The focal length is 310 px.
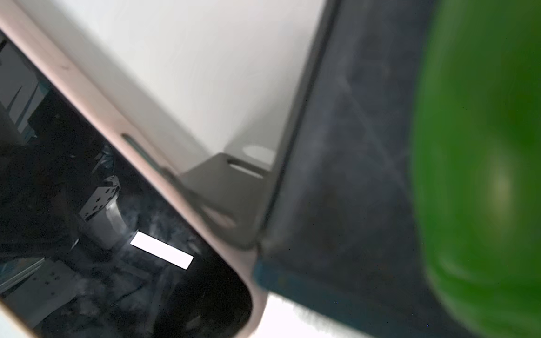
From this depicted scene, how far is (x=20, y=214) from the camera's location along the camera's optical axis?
9.9cm

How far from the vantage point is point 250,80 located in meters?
0.088

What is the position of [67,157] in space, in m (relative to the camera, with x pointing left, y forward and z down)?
(0.060, 0.092, -0.003)

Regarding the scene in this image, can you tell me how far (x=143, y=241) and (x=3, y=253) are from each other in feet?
0.169

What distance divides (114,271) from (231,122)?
0.056 m

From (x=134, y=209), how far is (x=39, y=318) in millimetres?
54

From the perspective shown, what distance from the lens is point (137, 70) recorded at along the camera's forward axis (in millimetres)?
92

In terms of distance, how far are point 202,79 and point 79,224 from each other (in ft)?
0.183

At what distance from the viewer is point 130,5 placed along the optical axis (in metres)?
0.089

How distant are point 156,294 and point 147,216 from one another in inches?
0.90

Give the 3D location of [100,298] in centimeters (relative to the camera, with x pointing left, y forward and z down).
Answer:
(5.4, 9.9, 3.8)

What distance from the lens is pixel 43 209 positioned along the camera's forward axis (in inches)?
3.81

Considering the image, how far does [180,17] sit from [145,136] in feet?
0.111

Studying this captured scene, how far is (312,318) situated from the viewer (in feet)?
0.326

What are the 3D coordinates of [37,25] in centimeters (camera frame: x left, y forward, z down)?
(6.9, 9.4, -4.0)

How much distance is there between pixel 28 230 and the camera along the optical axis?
9.9 cm

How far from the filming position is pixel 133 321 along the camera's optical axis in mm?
98

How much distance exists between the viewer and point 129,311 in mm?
98
